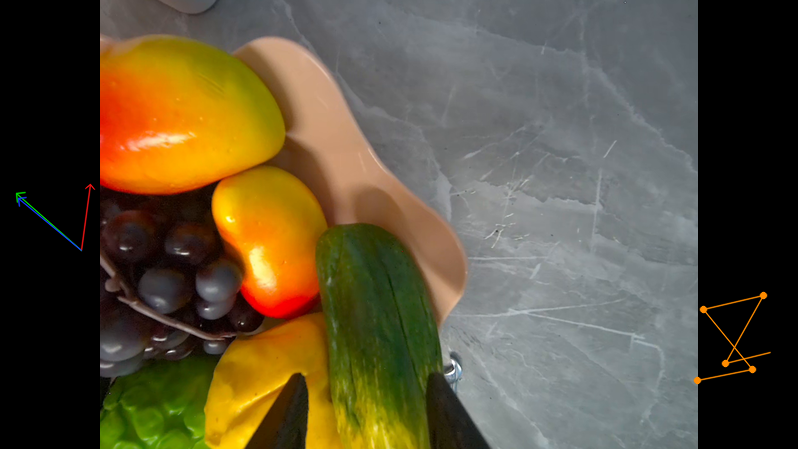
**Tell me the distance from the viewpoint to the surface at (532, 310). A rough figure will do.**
21 centimeters

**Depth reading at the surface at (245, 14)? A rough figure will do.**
16 centimeters

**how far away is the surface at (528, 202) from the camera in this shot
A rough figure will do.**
20 centimeters

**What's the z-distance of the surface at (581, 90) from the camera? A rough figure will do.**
19 centimeters

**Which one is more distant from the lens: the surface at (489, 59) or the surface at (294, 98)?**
The surface at (489, 59)

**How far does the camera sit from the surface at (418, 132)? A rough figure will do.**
18 centimeters

